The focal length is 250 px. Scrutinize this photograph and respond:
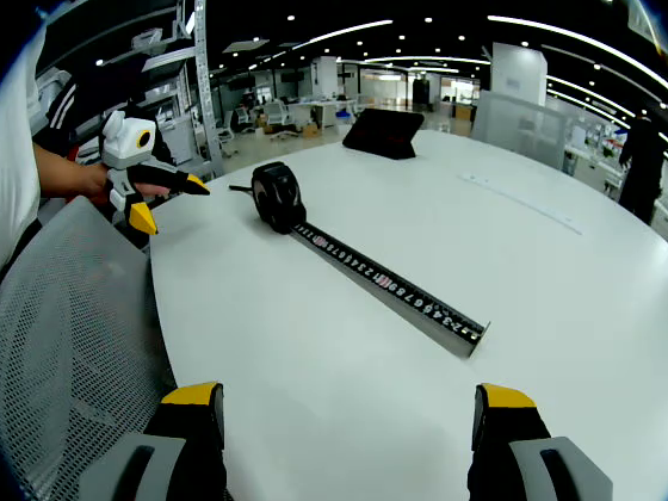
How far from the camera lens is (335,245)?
0.893 feet

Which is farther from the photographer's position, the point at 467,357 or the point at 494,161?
the point at 494,161

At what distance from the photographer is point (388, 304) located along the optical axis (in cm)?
20.9

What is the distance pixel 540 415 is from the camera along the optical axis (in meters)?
0.104

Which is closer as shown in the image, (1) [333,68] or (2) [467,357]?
(2) [467,357]

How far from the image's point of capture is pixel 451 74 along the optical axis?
13.917 feet

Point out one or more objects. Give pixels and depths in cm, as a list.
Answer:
- end hook (472,335): 16.2 cm

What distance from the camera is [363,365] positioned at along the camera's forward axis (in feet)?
0.545

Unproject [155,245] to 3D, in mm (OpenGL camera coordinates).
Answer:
(-297, 12, -344)

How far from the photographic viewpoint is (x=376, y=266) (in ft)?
0.777

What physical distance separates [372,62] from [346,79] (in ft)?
2.620

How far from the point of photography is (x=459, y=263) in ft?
0.799

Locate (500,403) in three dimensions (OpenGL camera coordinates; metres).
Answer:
(0.069, -0.064, -0.075)

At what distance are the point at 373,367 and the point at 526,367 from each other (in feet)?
0.410

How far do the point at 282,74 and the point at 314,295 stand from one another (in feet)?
20.722

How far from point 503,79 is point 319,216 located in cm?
481.7

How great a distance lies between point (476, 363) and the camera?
15.3cm

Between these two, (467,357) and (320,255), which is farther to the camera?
(320,255)
